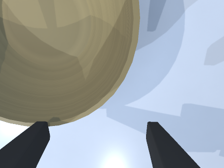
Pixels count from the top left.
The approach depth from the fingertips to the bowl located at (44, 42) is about 3.8cm.
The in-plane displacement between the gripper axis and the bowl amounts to 3.9cm to the left and 4.7cm up.
